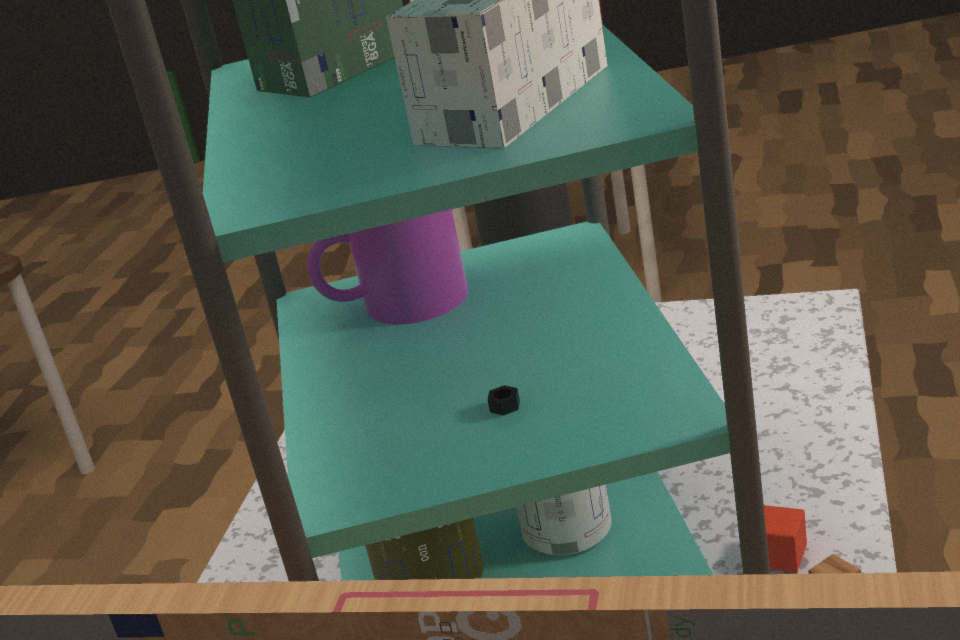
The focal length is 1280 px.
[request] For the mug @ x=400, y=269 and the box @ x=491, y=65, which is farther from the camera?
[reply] The mug.
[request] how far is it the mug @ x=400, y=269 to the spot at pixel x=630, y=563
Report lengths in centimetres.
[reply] 28.9cm.
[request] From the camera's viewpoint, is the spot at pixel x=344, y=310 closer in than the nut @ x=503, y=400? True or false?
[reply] False.
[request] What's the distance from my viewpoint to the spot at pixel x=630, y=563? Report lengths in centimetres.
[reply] 99.6cm.
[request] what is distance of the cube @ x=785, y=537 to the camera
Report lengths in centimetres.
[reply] 96.2cm.
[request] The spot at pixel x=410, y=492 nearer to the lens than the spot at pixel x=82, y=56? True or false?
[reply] True.
